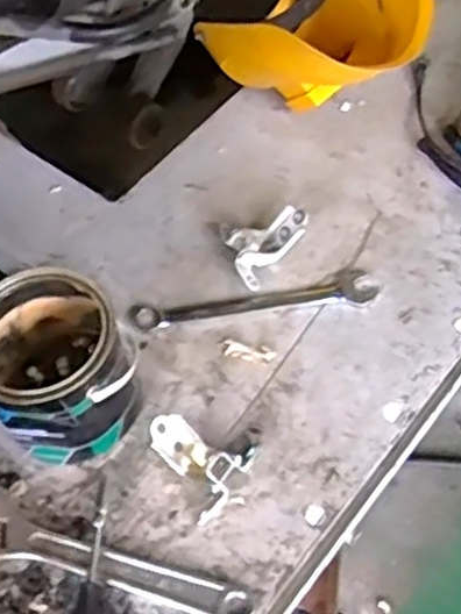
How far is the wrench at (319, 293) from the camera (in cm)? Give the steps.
Edges: (126, 317), (379, 285)
Physical size across the line of sight: about 31.4 cm
Size in pixels = sqrt((379 - 126)^2 + (317 - 285)^2) = 255 px
Focal length: about 820 px
Depth = focal length * physical size / size in pixels = 820 * 31.4 / 255 = 101.0 cm
